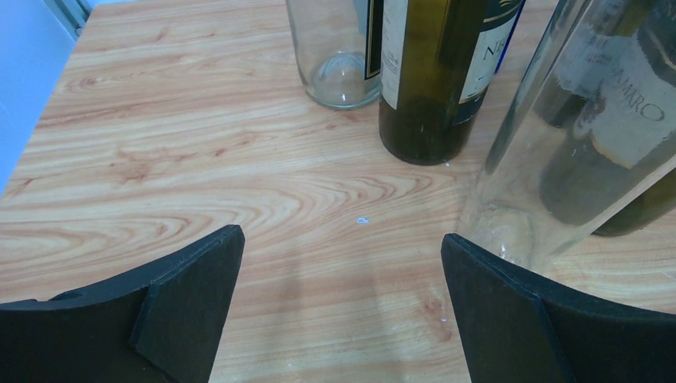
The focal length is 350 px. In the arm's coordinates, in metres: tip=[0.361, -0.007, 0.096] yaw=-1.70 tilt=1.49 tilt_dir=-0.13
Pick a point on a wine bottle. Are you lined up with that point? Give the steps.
Wine bottle: pixel (442, 41)
Where the gripper would land if lowered straight down: (353, 301)
Gap right in the image ≈ 0.054 m
Gap up in the image ≈ 0.099 m
Image right, in the arm's axes = (cos(yaw), sin(yaw)) = (cos(-1.70), sin(-1.70)) = (-0.129, -0.992)
Image up, in the arm's axes = (-sin(yaw), cos(yaw)) = (0.992, -0.129)
Move = gap right * image right + gap up * image up = 0.054 * (-0.129, -0.992) + 0.099 * (0.992, -0.129) = (0.091, -0.066) m
New position = tip + move = (0.361, -0.007) + (0.091, -0.066) = (0.452, -0.073) m
Distance to move = sqrt(0.091^2 + (-0.066)^2) = 0.112 m
Lined up (within 0.02 m)? 0.112 >= 0.02, so no
